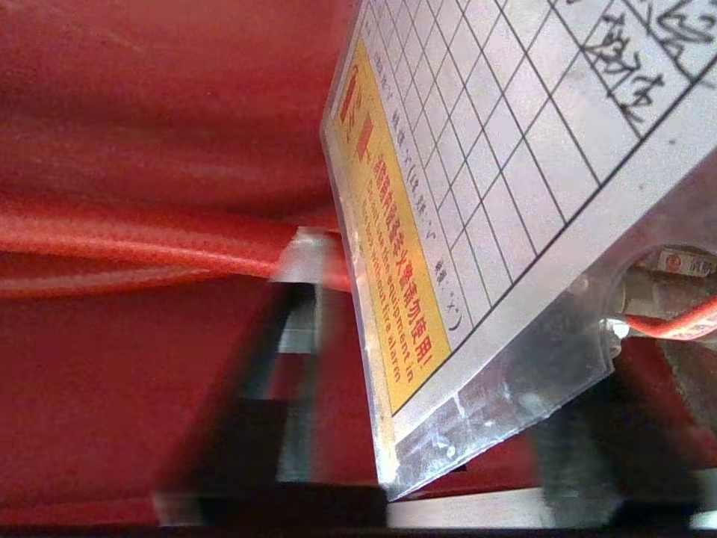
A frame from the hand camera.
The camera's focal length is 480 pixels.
Q1. Quick sanity check: the point at (393,239) more than 12 inches out from the camera? (Y/N)
A1. N

Q2. Judging from the image, how far is the point at (393,239) from the point at (188,407), in inches? No need to be exact. Leave out the unit.
A2. 6

Q3. What's the camera's distance to the point at (194,379), in inches? No need to be exact. Leave out the unit.
A3. 9

Q4. Give me the depth of the point at (240,311). Report lengths in inches. No need to be exact. Leave out the unit.
A4. 10

Q5. Estimate the camera's range to the point at (160,305). Report lengths in inches. No need to be exact. Leave out the unit.
A5. 10

Q6. How far does the point at (160,305) sit from the point at (7,447), in inches? No need to be exact. Leave out the unit.
A6. 3

